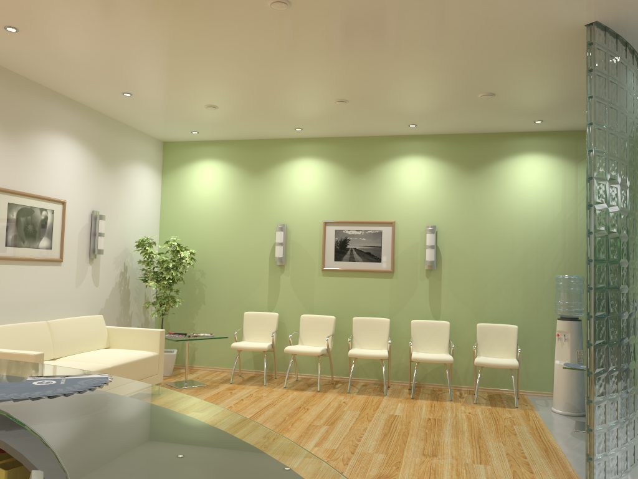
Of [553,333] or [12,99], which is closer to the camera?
[12,99]

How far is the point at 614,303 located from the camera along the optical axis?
4127 mm

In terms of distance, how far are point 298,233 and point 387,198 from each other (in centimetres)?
133

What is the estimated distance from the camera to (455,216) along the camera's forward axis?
23.9 feet

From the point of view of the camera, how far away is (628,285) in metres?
4.33

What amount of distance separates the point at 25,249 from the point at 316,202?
368cm

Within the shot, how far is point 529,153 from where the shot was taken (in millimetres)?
7121

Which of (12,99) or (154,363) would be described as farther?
(154,363)

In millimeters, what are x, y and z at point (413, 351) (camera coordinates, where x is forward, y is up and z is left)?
(7020, -1421, -1199)

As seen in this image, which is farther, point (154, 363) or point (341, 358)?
point (341, 358)

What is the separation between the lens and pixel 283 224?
7790 millimetres

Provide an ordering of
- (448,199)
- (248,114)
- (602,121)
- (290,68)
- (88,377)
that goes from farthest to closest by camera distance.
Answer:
1. (448,199)
2. (248,114)
3. (290,68)
4. (602,121)
5. (88,377)

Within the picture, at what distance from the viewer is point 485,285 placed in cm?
714

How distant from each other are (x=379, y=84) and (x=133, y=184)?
385 cm

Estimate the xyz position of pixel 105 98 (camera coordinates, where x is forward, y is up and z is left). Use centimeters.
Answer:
(629, 160, 243)

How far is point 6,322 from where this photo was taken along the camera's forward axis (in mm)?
5452

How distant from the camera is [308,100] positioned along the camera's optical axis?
20.0 feet

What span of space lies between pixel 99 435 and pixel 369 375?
261 inches

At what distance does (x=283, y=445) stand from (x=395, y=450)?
153 inches

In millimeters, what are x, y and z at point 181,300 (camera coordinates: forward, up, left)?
(8118, -902, 2019)

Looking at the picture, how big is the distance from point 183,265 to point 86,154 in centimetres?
207

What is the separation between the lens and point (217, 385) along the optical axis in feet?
22.8

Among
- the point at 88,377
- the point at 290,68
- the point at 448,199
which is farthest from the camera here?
the point at 448,199
